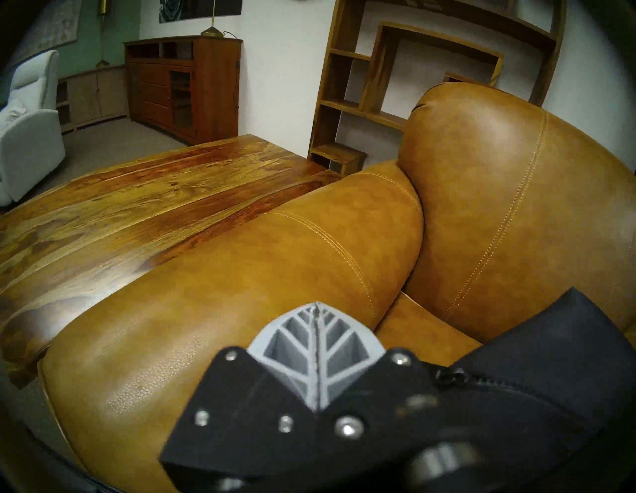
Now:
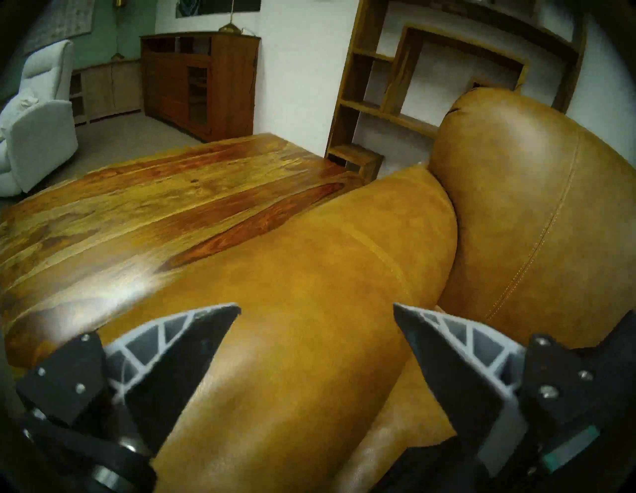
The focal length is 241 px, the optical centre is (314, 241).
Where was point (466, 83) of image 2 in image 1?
[442, 78]
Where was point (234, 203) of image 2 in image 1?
[212, 204]
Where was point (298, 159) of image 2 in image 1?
[278, 159]
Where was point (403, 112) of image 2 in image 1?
[383, 110]
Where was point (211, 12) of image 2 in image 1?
[193, 17]
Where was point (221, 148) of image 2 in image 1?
[201, 151]
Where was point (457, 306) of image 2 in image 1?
[426, 293]
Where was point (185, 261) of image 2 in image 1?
[163, 260]
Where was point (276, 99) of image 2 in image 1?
[260, 101]
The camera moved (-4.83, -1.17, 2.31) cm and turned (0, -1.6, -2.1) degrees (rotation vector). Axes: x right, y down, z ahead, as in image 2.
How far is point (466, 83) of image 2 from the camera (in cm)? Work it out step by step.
Match in image 1: (442, 78)
Lens distortion: too large to triangulate
Estimated depth ≈ 116.9 cm
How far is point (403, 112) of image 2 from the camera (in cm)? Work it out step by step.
Match in image 1: (383, 110)
Lens distortion: small
Without the rotation = (383, 110) rotated by (0, 1.6, 2.1) degrees = (395, 112)
Shift in x = 395 - 403 = -8 px, too small to triangulate
Estimated depth ≈ 145.7 cm
